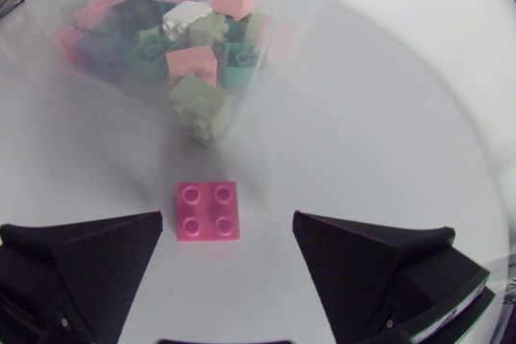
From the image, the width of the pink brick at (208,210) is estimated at 31 mm.
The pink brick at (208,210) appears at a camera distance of 107 mm.
